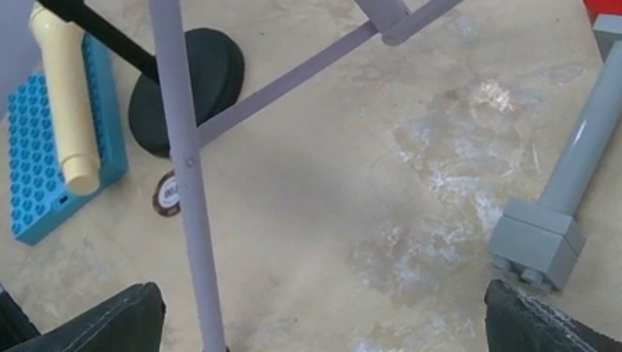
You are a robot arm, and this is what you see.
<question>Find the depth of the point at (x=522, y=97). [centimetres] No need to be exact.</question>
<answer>36</answer>
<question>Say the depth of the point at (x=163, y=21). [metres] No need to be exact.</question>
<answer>0.27</answer>
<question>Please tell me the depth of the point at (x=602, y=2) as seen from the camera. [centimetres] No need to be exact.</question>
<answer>32</answer>
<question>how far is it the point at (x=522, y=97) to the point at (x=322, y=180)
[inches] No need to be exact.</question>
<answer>5</answer>
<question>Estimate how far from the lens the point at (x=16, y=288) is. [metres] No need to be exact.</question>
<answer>0.56</answer>
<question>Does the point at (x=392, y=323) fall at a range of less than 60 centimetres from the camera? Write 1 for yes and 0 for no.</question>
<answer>1</answer>
